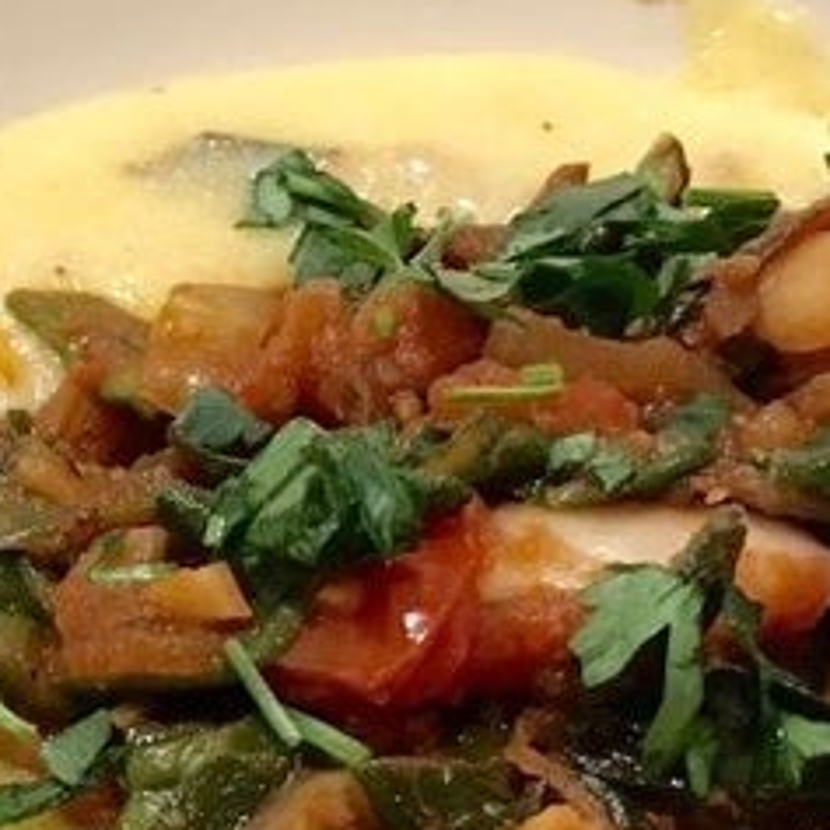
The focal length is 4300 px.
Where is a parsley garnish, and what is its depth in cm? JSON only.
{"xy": [537, 253], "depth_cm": 40.9}
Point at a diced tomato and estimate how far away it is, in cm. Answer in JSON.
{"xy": [393, 628], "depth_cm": 36.8}
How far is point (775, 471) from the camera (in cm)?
38.1
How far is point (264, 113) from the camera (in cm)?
45.4
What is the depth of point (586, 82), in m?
0.464
